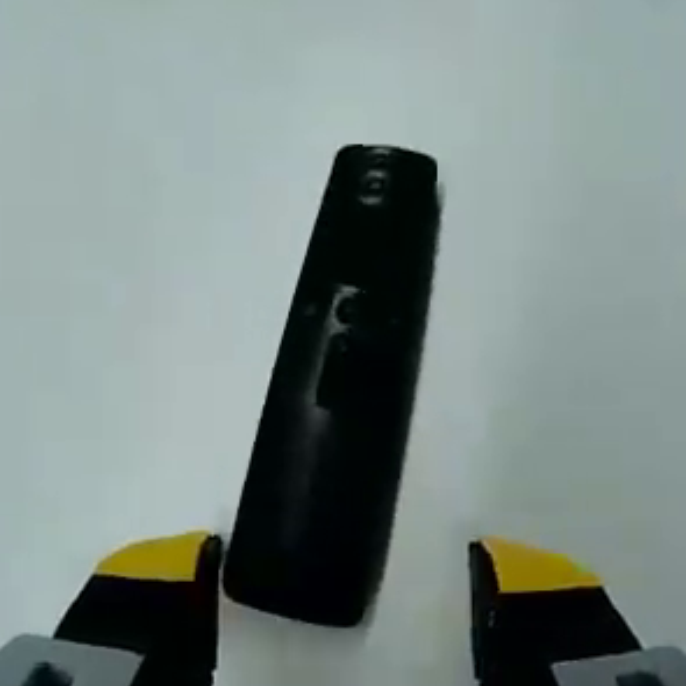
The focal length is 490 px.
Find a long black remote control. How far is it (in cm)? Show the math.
Location: (338, 377)
Edge pixels: (275, 368), (415, 399)
Size in the image = √((415 - 275)² + (399 - 368)²) = 143 px
Real size ≈ 4.1 cm
Depth = focal length × real size / size in the image = 490 × 4.1 / 143 = 14.0 cm
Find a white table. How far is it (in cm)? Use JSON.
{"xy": [654, 233], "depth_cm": 17.9}
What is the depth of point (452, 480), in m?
0.14
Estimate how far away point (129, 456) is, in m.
0.14
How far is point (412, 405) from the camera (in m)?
0.14
